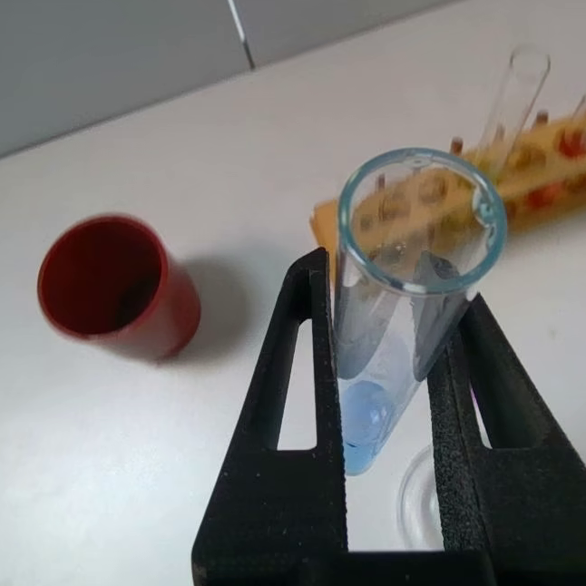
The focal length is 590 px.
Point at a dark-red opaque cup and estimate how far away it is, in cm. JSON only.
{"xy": [117, 290], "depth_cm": 43.0}
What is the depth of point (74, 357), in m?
0.434
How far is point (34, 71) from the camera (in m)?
0.425
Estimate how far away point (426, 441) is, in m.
0.389
